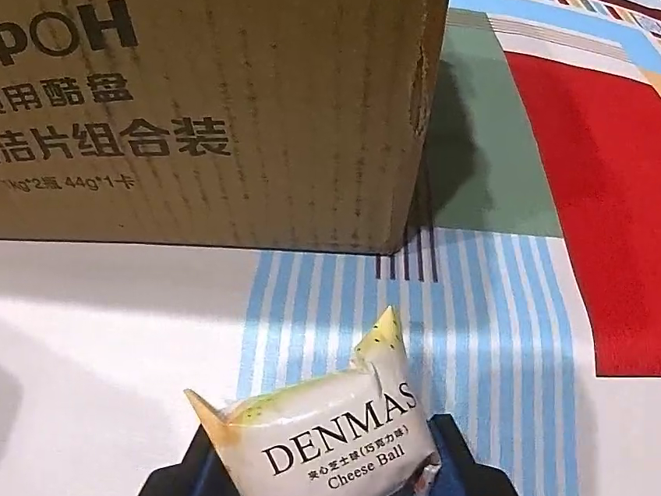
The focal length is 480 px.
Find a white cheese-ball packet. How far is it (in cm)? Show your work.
Location: (321, 450)
Opposite edges: (234, 482), (419, 406)
Apparent size = √((419 - 234)² + (482 - 406)²) = 200 px
Physical size ≈ 4.3 cm
Depth = focal length · physical size / apparent size = 480 · 4.3 / 200 = 10.3 cm
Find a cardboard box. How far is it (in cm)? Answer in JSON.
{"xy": [135, 0], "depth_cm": 7.5}
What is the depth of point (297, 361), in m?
0.135
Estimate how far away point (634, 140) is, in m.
0.191
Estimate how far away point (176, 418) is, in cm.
12.7
